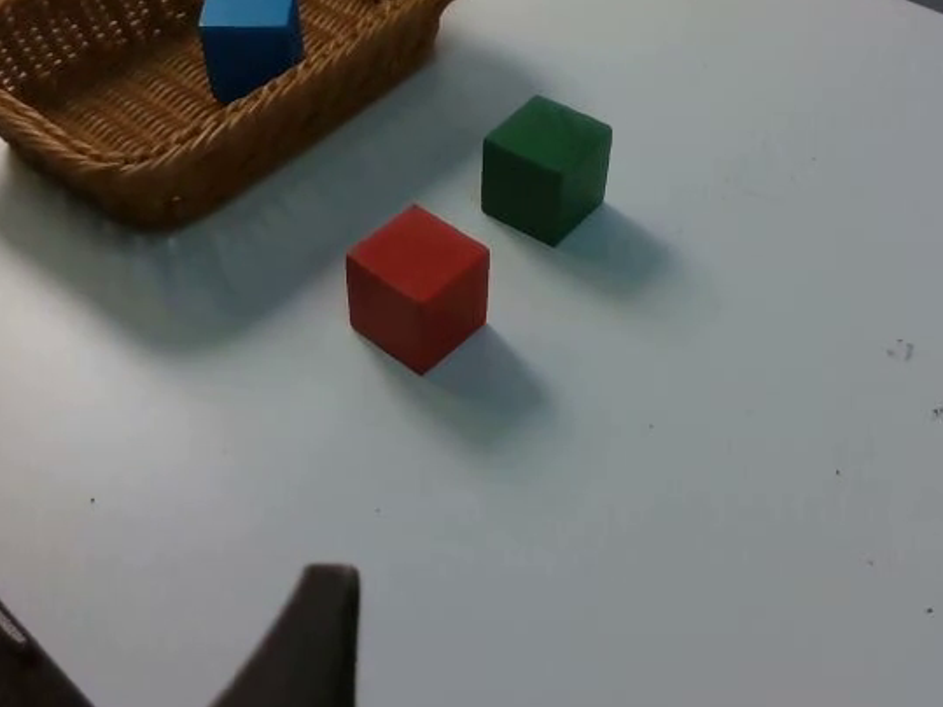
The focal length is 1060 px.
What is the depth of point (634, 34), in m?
0.705
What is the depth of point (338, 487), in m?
0.468
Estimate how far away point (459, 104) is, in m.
0.656
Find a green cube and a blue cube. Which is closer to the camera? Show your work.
Green cube: pixel (544, 175), depth ≈ 54.0 cm
Blue cube: pixel (249, 18), depth ≈ 60.2 cm
Comparison: 54.0 < 60.2
Closer: green cube
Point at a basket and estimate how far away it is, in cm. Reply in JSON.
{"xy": [81, 63], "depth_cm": 66.1}
